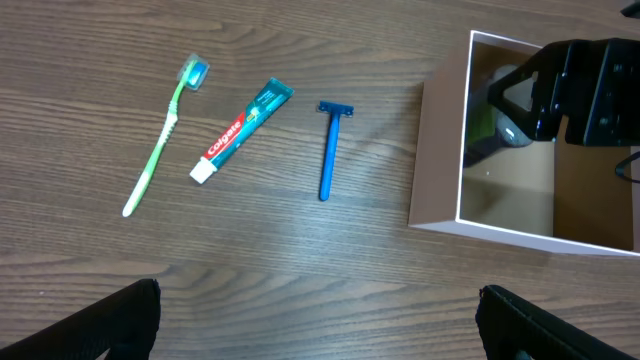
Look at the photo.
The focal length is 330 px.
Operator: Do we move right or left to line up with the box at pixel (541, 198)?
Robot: right
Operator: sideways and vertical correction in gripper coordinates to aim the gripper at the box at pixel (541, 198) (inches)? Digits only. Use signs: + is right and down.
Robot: [10.7, 4.8]
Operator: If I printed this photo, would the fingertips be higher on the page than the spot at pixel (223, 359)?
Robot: yes
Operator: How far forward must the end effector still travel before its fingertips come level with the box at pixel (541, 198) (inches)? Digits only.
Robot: 10.9
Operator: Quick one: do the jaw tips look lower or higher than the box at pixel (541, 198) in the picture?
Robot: lower
